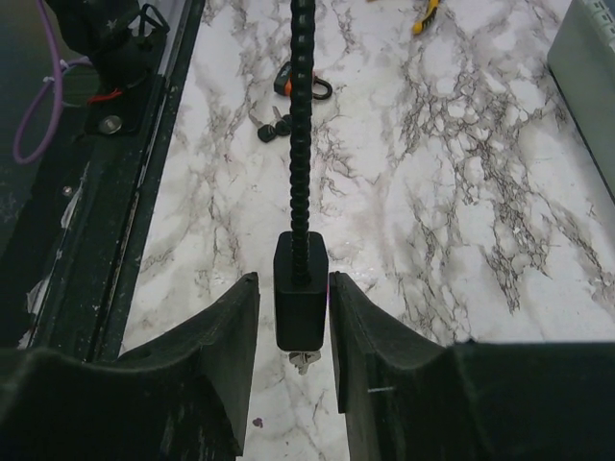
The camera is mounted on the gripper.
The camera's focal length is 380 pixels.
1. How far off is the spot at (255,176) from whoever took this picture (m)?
0.442 m
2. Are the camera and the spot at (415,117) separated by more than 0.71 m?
no
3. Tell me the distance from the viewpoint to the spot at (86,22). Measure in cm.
40.4 cm
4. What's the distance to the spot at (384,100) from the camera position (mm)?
485 mm
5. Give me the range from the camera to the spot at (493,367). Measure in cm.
3.3 cm
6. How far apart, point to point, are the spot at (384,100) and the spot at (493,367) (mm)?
495 mm
